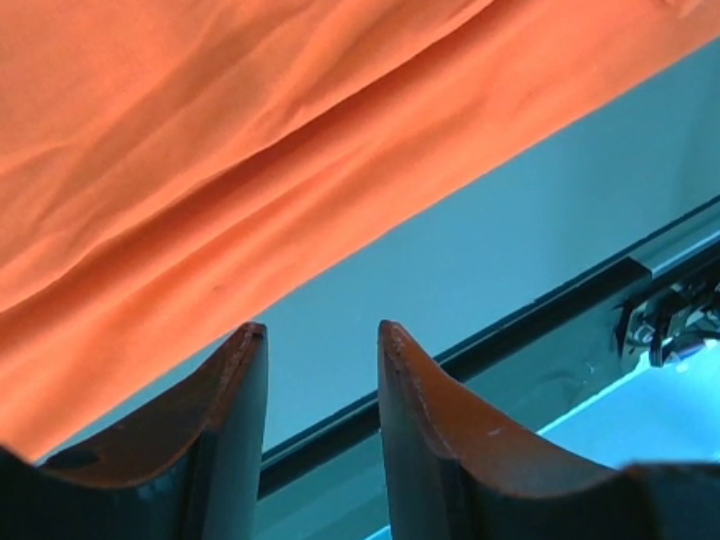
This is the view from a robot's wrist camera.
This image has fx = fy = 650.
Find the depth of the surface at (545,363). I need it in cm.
43.4 cm
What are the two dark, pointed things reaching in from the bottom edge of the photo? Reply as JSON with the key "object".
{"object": "gripper fingers"}
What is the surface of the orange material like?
It has long creases and folds running diagonally across it.
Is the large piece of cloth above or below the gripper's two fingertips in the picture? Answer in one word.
Above
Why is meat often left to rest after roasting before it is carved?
So it keeps more of its juices
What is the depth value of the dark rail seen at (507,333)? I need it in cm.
40.7 cm
